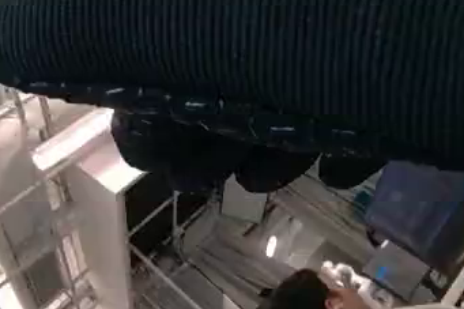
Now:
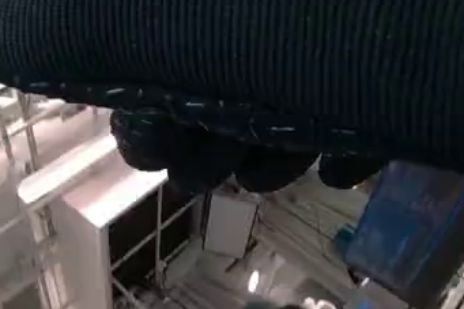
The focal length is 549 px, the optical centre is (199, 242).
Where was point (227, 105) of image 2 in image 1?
on the gripper
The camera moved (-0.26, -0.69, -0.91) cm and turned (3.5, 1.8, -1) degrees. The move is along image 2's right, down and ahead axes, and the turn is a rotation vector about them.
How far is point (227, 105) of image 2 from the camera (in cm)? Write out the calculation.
Same point in image 1: it moves with the camera, so can't triangulate
Estimated depth ≈ 6.8 cm
